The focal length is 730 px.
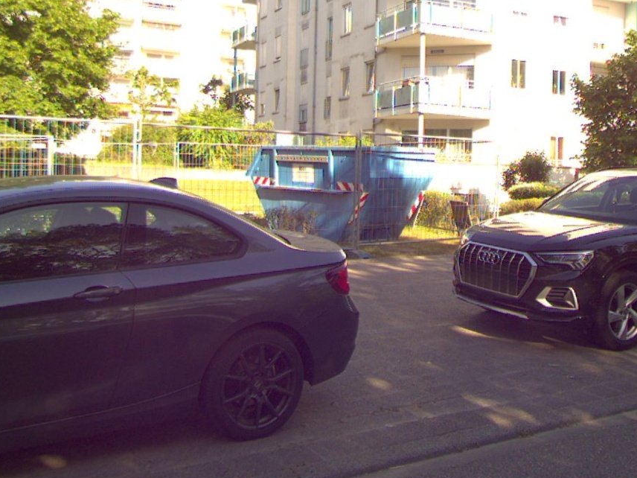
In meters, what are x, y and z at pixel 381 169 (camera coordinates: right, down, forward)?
(1.14, -1.21, 13.16)

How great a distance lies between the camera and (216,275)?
14.0 ft

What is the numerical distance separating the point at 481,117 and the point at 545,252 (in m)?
22.2

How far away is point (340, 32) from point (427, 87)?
309 inches

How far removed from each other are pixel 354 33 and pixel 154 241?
89.4 feet

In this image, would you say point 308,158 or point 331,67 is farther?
point 331,67

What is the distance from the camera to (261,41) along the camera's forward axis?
137 feet

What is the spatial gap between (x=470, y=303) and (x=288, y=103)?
32.7m

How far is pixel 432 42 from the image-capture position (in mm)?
28145

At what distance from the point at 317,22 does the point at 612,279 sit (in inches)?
1229

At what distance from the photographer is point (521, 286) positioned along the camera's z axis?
6.53 meters

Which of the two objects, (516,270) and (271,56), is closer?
(516,270)

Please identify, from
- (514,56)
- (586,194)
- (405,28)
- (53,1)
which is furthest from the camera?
(514,56)

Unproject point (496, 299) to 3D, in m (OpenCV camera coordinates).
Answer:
(1.65, 0.53, 6.75)

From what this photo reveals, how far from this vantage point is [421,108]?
1037 inches

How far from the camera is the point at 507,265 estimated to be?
6.69 meters

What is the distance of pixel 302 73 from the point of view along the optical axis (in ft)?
123

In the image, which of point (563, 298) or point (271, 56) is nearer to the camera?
point (563, 298)

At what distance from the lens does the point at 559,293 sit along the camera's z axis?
6.34m

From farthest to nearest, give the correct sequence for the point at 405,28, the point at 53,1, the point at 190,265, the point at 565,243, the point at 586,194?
the point at 405,28 > the point at 53,1 > the point at 586,194 > the point at 565,243 > the point at 190,265

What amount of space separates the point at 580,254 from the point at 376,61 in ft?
78.8

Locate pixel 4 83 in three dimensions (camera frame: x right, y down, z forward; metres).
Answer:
(-9.42, -4.53, 22.12)

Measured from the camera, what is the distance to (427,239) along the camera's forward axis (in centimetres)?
1388
